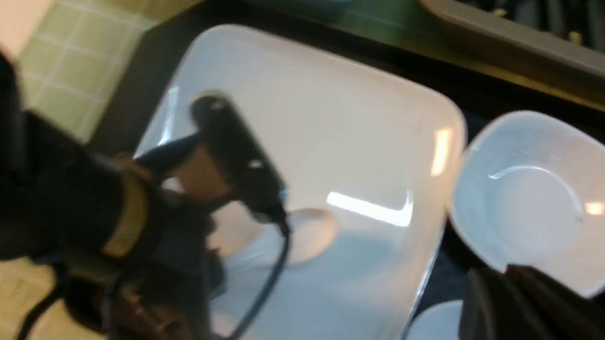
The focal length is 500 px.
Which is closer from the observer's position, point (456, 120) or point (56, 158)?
point (56, 158)

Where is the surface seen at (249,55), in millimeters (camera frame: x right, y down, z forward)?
(-46, -100, 443)

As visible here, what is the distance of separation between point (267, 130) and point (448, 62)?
162mm

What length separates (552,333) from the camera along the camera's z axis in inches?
3.31

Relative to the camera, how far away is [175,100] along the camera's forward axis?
437 millimetres

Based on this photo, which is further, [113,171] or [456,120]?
[456,120]

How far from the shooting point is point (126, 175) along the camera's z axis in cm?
24.9

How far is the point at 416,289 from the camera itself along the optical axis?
37.3cm

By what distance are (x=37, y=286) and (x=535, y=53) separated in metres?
0.410

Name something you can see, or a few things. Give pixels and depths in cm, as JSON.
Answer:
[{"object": "plate", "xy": [339, 124], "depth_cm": 41.7}]

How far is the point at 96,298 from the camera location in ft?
1.293

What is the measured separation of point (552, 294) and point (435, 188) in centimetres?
30.4

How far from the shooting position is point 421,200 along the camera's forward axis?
391 millimetres

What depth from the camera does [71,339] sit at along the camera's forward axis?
0.393 meters

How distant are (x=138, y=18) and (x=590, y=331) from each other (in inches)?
18.81

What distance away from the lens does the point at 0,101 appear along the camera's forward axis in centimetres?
17.5

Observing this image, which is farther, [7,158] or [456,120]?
[456,120]

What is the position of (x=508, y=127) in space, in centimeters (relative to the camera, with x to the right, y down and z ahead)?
(15.7, -3.2, 38.4)
